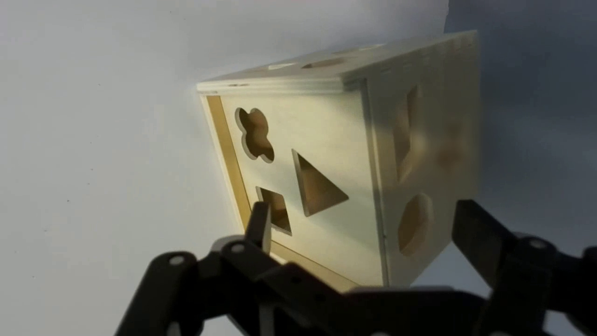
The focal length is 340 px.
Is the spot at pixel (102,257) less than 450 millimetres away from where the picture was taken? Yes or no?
yes
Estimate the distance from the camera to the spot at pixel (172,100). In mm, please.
roughly 231 millimetres
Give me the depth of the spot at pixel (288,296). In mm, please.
roughly 85 millimetres
